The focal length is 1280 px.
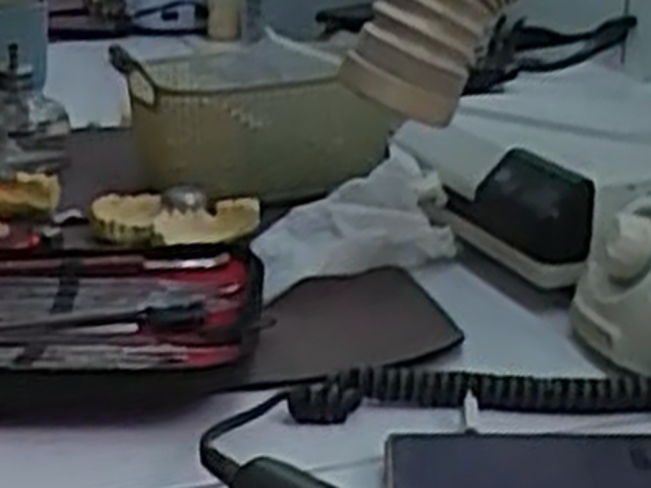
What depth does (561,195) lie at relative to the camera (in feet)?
2.12

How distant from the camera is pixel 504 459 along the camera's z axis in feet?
1.59

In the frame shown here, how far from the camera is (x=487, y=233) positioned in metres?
0.69

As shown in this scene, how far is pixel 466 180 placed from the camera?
2.318 ft

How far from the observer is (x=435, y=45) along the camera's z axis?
61.9 cm

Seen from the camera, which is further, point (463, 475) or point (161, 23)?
point (161, 23)

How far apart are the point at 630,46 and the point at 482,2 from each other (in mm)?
314

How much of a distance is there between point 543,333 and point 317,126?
0.719 feet

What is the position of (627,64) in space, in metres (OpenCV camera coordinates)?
(0.203, -0.122, 0.901)

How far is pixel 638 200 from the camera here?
60.9 cm

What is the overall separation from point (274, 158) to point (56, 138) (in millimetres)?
212

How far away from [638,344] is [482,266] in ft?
0.53

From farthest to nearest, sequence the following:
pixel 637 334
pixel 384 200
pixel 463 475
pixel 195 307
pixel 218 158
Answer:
pixel 218 158, pixel 384 200, pixel 195 307, pixel 637 334, pixel 463 475

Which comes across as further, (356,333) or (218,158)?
(218,158)

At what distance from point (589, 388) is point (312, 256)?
18.0 centimetres

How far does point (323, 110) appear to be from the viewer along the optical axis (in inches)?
30.91

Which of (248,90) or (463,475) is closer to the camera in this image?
(463,475)

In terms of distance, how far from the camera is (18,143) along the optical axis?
2.987 feet

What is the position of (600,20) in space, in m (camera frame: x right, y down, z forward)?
(0.186, -0.152, 0.901)

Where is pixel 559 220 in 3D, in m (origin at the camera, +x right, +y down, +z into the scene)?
(0.113, -0.011, 0.639)

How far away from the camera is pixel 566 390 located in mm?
543

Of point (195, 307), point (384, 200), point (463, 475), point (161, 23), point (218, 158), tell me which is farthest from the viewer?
point (161, 23)

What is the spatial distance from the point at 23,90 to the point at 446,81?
372mm
